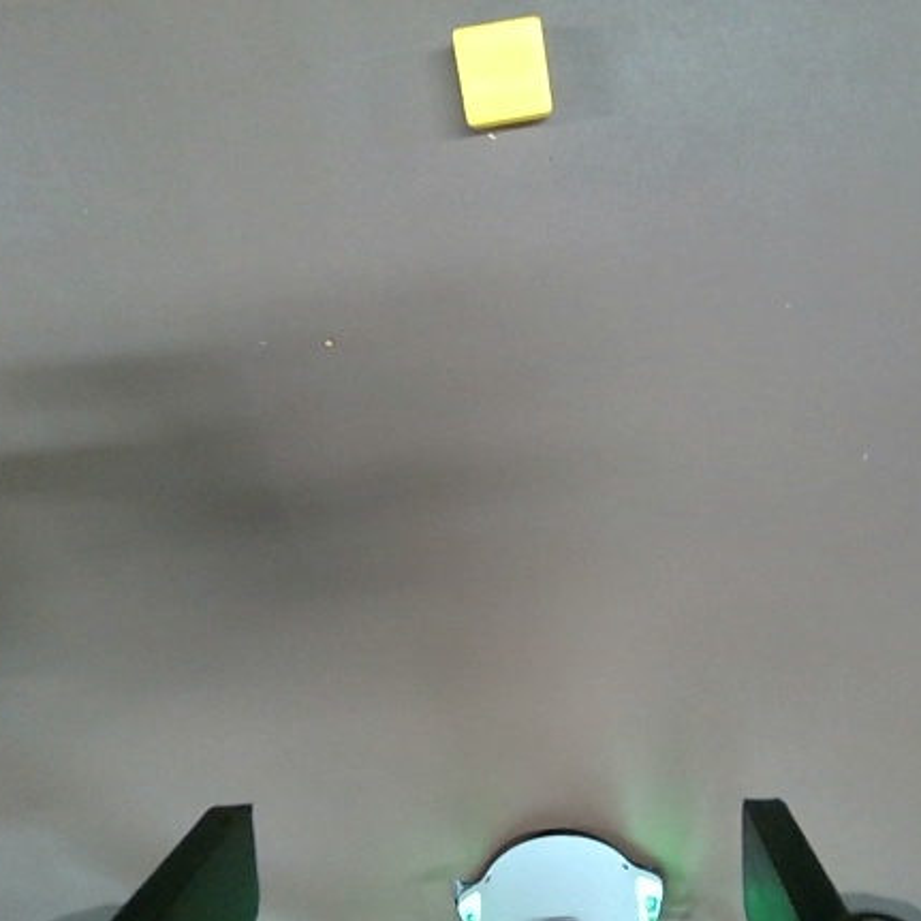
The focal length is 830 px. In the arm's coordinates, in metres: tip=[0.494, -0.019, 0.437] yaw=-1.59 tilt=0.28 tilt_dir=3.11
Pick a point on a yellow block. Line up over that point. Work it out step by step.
Yellow block: at (498, 54)
Spot straight below the gripper: (532, 359)
Offset right in the image ~ -0.015 m
Offset up in the image ~ 0.182 m
Image right, in the arm's axes = (cos(yaw), sin(yaw)) = (cos(-1.59), sin(-1.59)) = (-0.019, -1.000)
Image up, in the arm's axes = (-sin(yaw), cos(yaw)) = (1.000, -0.019)
Move = offset right * image right + offset up * image up = -0.015 * (-0.019, -1.000) + 0.182 * (1.000, -0.019) = (0.182, 0.012) m
New position = tip + move = (0.494, -0.019) + (0.182, 0.012) = (0.676, -0.007) m
Length of the move = sqrt(0.182**2 + 0.012**2) = 0.182 m
Lined up to begin with (within 0.02 m)? 0.182 >= 0.02, so no
